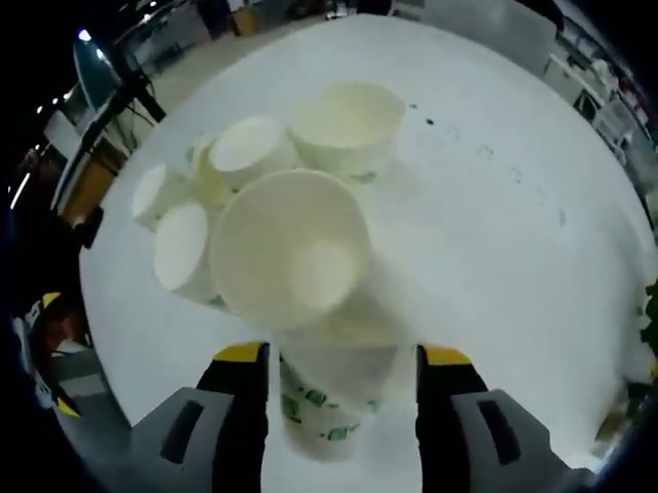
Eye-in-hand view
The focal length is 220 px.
[INFO] the surface at (238, 306) depth from viewpoint (centimeters): 8.3
[INFO] the surface at (169, 193) camera depth (centimeters): 11.6
[INFO] the round table seen at (514, 216) z-depth (centimeters): 16.4
